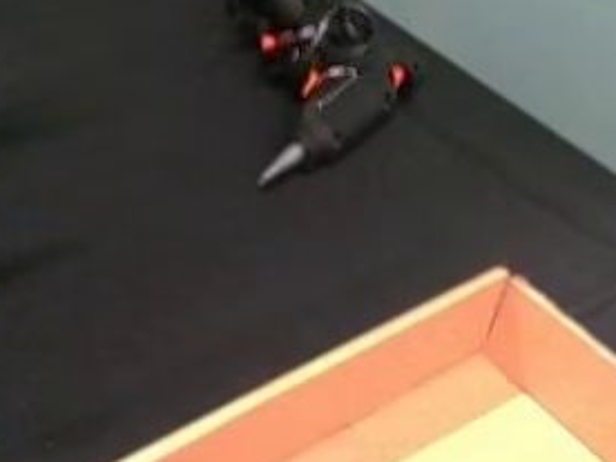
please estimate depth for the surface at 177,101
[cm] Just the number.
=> 45.6
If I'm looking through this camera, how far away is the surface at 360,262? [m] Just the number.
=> 0.380
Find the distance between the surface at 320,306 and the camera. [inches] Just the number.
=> 14.1
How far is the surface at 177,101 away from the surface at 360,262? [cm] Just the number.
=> 14.1
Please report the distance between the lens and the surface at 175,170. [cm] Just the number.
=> 41.3
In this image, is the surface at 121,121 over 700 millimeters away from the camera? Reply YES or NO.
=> NO
